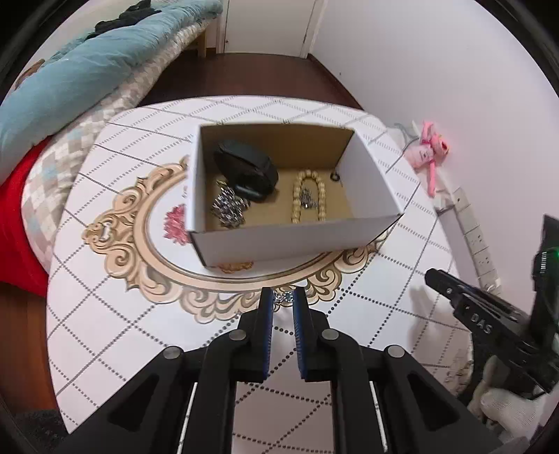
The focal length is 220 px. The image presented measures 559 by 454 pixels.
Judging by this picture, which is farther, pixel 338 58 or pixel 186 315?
pixel 338 58

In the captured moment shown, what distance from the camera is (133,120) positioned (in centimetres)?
26.5

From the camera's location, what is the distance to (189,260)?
19.1 cm

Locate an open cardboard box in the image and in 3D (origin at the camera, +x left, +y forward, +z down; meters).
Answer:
(297, 241), at (-0.013, 0.176, 0.004)

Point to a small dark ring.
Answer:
[335,176]

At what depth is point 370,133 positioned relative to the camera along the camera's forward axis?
0.350m

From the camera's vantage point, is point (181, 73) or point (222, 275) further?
point (181, 73)

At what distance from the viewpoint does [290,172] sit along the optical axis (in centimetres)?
25.7

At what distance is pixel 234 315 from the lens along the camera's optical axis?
17.7 cm

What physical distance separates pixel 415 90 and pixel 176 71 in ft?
5.518

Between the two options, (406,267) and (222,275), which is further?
(406,267)

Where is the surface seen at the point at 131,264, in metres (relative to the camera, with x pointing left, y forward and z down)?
(0.150, 0.175, 0.027)

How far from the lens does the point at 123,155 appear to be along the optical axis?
230 mm

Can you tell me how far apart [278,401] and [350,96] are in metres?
1.638

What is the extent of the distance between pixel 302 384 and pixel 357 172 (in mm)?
229

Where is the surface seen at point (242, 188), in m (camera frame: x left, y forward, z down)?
(0.042, 0.224, -0.052)

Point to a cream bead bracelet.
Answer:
(309, 199)

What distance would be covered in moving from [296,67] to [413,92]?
1.253m

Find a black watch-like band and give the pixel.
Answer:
(246, 169)

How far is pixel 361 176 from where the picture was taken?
0.730 feet

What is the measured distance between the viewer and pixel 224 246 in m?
0.157

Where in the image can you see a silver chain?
[284, 297]
